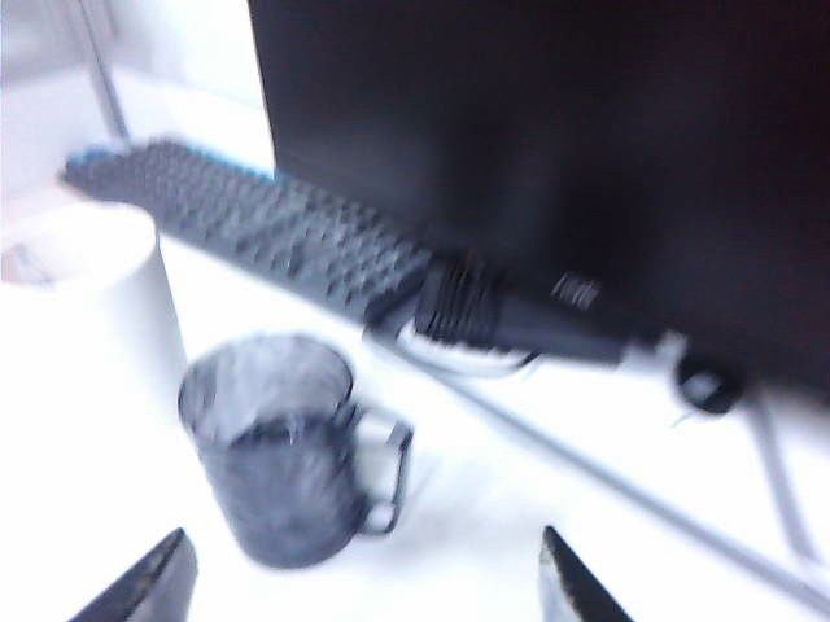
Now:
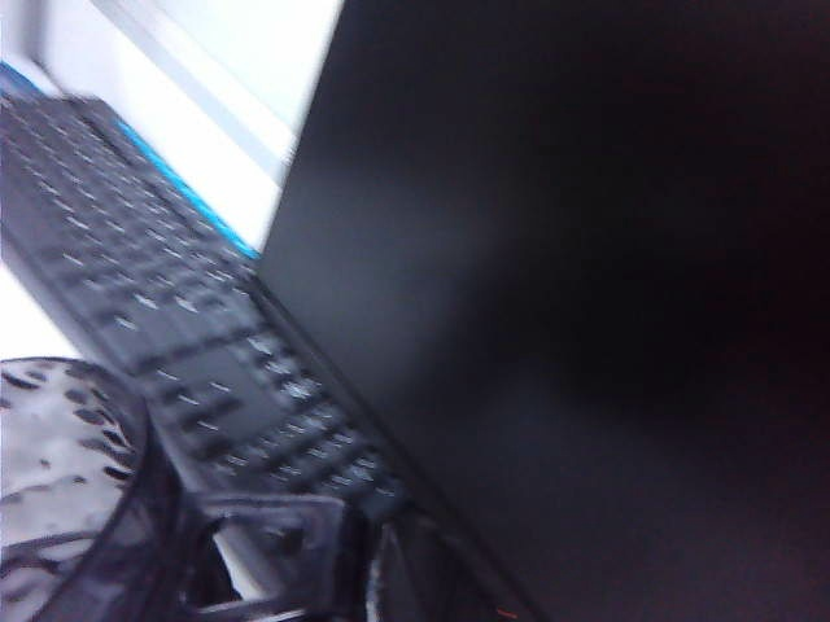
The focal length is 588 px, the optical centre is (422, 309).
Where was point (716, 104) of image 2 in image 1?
out of view
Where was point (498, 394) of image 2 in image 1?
[393, 125]
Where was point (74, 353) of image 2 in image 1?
[200, 267]
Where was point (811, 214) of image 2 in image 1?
out of view
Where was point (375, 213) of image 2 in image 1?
[300, 67]
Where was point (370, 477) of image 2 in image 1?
[396, 263]
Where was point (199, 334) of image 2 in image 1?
[267, 230]
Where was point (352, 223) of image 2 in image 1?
[294, 83]
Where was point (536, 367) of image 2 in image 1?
[397, 92]
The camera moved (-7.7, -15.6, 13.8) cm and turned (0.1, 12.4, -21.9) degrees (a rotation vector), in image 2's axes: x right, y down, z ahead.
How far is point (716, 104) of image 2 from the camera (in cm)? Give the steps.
Match in image 1: out of view, so can't triangulate
Depth ≈ 14.7 cm
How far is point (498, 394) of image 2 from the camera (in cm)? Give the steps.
Match in image 1: (393, 125)
Lens distortion: small
Corrected for the turn = (393, 125) rotated by (-0.1, -12.4, 21.9) degrees = (339, 100)
Parallax in y = 100 - 394 = -294 px
Pixels from centre = 100 - 309 = -209 px
Depth = (focal length · move down - pixels from centre · move ahead) / parallax = (588 · (-15.6) - (-209) · 13.8) / (-294) = (-9172.8 - (-2884.2)) / (-294) = -6288.6 / (-294) = 21.4 cm
